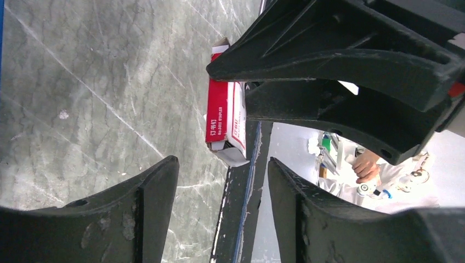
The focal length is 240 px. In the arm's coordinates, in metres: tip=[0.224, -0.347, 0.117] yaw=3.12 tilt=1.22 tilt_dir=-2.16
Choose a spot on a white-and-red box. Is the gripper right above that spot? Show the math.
White-and-red box: pixel (225, 135)
Going straight down, the gripper lands at: (222, 160)
Gap right in the picture: about -0.008 m
Gap up in the picture: about 0.016 m
Picture right, in the arm's axes = (cos(yaw), sin(yaw)) = (cos(3.12), sin(3.12)) = (-1.000, 0.022)
Picture up, in the arm's axes = (-sin(yaw), cos(yaw)) = (-0.022, -1.000)
Move = gap right * picture right + gap up * picture up = -0.008 * (-1.000, 0.022) + 0.016 * (-0.022, -1.000) = (0.008, -0.016) m
New position = tip + move = (0.224, -0.347) + (0.008, -0.016) = (0.232, -0.363) m
Distance to move = sqrt(0.008^2 + (-0.016)^2) = 0.018 m
Lined up (within 0.02 m)? 0.018 < 0.02, so yes
